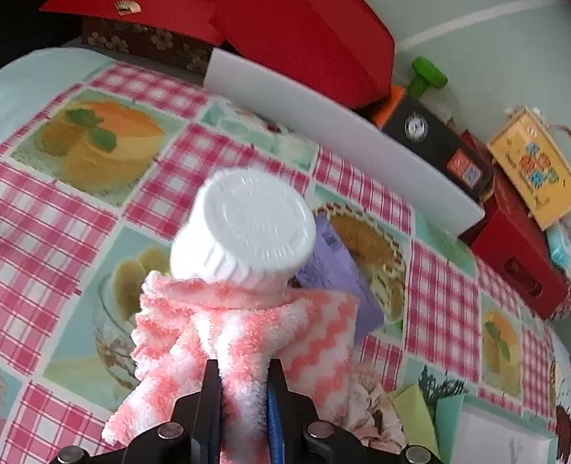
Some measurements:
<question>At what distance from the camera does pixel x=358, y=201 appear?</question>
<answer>32 cm.</answer>
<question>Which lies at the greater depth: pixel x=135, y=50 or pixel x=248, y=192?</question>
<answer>Pixel x=135, y=50.</answer>
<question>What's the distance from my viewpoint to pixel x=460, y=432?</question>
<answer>23 cm.</answer>
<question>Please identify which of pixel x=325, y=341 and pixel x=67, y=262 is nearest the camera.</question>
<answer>Pixel x=325, y=341.</answer>
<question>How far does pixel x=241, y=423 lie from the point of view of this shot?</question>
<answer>10 cm.</answer>
